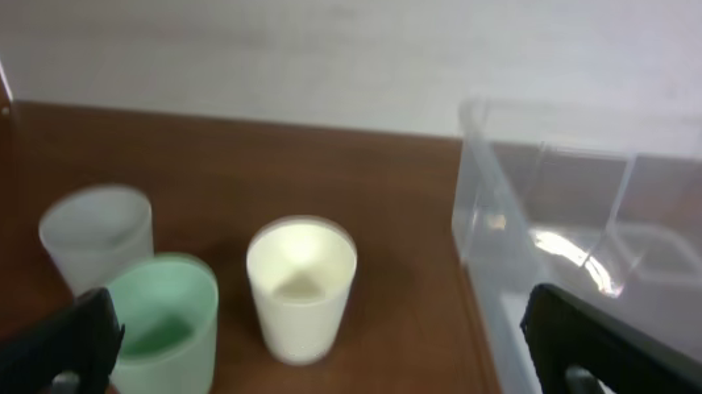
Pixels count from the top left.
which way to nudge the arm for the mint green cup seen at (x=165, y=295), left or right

left

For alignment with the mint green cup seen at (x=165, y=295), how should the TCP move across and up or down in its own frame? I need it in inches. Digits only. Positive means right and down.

-4.4, 5.7

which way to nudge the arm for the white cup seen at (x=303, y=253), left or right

left

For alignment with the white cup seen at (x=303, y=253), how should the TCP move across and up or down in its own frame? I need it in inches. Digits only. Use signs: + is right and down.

-0.7, 5.7

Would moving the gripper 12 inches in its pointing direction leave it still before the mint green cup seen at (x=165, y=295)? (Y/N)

N

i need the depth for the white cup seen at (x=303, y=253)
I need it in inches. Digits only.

13.4

